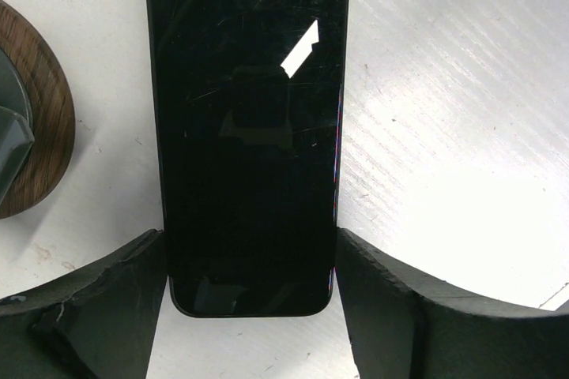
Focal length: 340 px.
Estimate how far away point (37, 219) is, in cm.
15.0
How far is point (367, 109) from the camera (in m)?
0.14
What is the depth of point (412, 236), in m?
0.15
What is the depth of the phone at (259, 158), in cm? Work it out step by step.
Real span ≈ 7.1 cm
Endpoints: (160, 158), (339, 158)
Span in the image = 339 - 160 = 179 px
Depth = focal length · real span / span in the image = 340 · 7.1 / 179 = 13.5 cm
